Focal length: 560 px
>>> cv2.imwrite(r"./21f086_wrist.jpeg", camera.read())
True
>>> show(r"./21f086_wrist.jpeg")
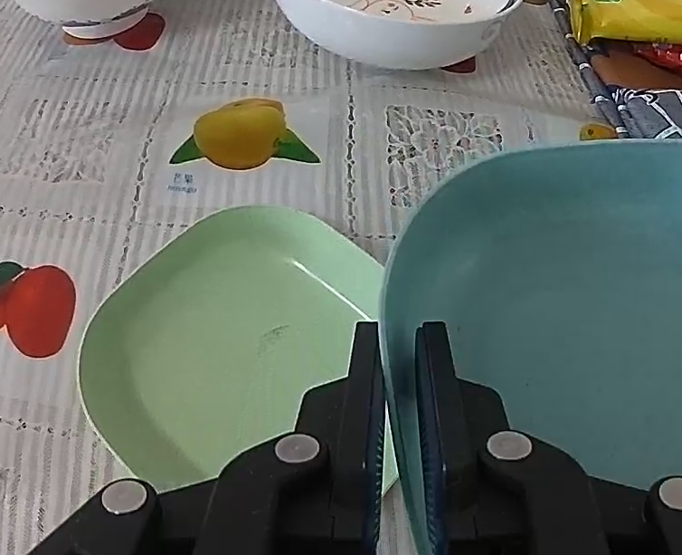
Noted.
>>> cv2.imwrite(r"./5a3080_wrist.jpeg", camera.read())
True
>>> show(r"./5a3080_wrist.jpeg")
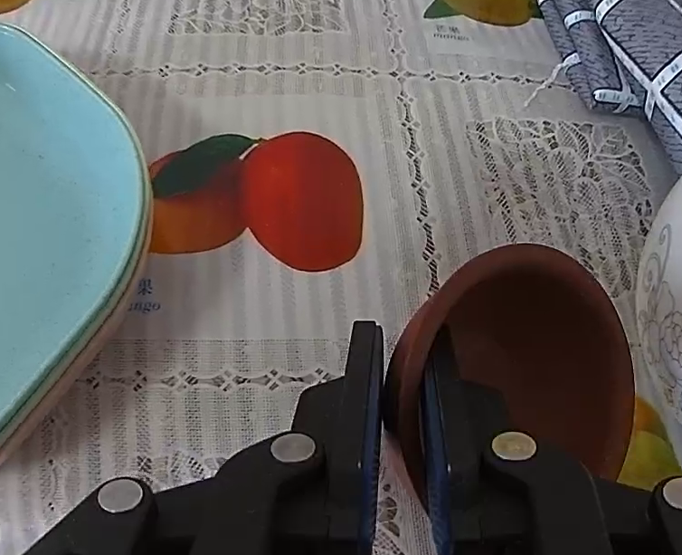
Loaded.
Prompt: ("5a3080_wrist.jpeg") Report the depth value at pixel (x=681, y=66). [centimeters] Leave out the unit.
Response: 17.5

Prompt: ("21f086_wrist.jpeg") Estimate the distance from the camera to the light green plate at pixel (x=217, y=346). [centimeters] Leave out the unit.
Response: 25.7

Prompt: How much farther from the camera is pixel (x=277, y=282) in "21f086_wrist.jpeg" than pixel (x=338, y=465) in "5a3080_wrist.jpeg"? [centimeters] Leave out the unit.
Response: 19.4

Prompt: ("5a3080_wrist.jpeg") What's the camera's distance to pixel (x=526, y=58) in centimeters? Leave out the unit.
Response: 23.1

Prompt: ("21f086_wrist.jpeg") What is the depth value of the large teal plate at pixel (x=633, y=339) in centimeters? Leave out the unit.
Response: 13.8

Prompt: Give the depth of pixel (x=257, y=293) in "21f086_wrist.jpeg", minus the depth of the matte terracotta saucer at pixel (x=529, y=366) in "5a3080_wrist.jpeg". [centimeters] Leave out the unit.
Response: 14.1

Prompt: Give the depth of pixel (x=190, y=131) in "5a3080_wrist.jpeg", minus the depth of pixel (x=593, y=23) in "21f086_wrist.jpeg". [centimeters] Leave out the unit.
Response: -19.4

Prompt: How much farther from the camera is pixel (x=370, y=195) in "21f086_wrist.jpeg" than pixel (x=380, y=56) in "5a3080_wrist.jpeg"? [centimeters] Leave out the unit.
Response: 10.3

